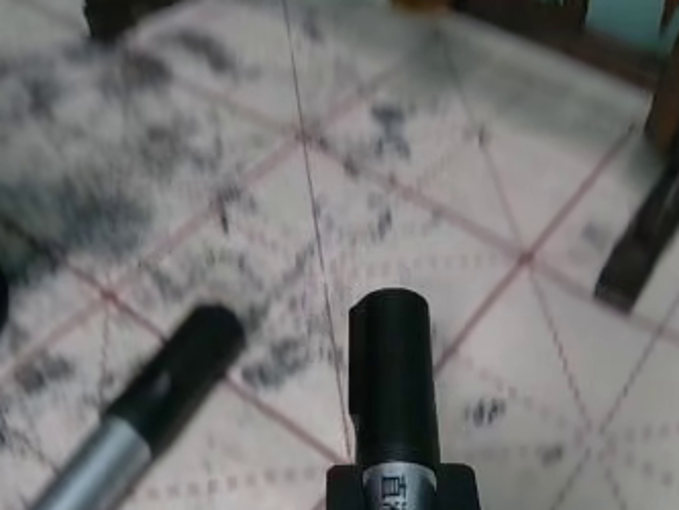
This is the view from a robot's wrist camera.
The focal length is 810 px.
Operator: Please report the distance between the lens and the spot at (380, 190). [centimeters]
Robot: 30.1 cm
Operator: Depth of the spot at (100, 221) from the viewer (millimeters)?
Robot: 289 mm
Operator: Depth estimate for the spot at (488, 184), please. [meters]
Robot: 0.305 m
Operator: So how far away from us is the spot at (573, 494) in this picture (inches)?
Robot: 8.7 in
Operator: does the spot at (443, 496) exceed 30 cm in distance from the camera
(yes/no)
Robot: no
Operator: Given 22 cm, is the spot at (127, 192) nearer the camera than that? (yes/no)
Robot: no
